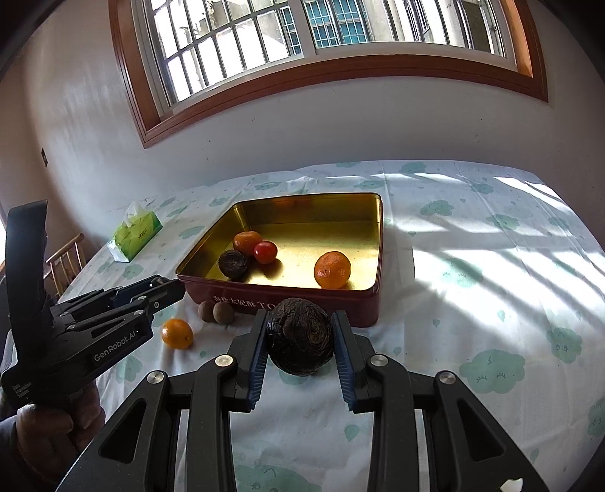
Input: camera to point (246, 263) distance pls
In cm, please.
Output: 30.4
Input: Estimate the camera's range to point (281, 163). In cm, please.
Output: 71.1
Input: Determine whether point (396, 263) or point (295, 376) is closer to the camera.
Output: point (295, 376)
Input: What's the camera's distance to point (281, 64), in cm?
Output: 55.9
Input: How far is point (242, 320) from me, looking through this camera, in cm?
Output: 24.4
